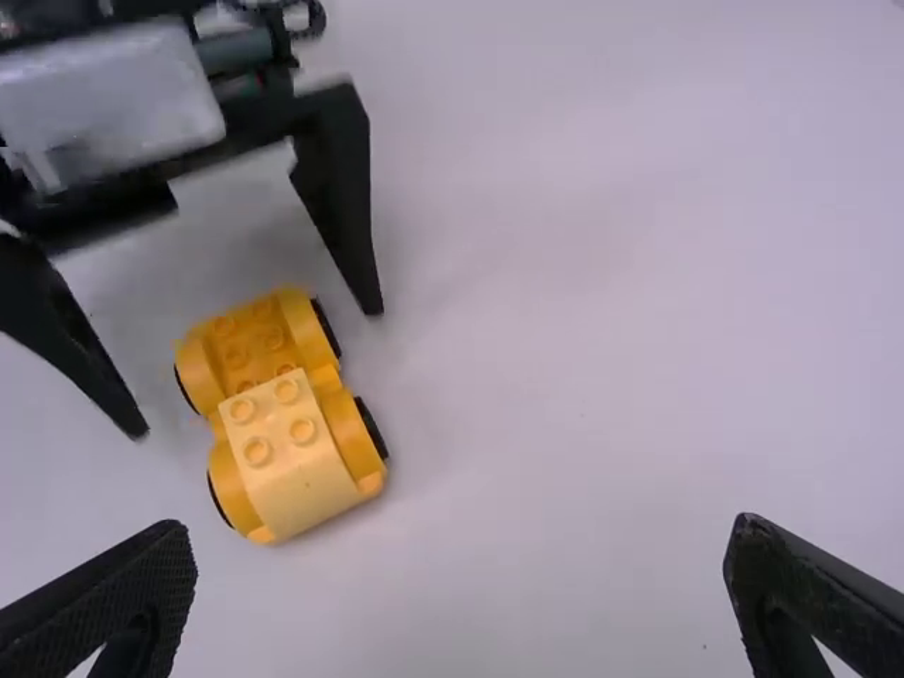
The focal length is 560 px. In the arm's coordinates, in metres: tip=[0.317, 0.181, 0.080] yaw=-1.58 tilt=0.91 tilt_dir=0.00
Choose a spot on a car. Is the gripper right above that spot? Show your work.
Car: pixel (304, 488)
Where the gripper would land: (463, 585)
Error right in the image ≈ -0.053 m
Error up in the image ≈ 0.030 m
Image right, in the arm's axes = (cos(yaw), sin(yaw)) = (cos(-1.58), sin(-1.58)) = (-0.009, -1.000)
Image up, in the arm's axes = (-sin(yaw), cos(yaw)) = (1.000, -0.009)
Move = error right * image right + error up * image up = -0.053 * (-0.009, -1.000) + 0.030 * (1.000, -0.009) = (0.030, 0.053) m
Target = tip + move = (0.317, 0.181) + (0.030, 0.053) = (0.347, 0.234) m
Length of the move = sqrt(0.030^2 + 0.053^2) = 0.061 m
Lined up (within 0.02 m)? 0.061 >= 0.02, so no
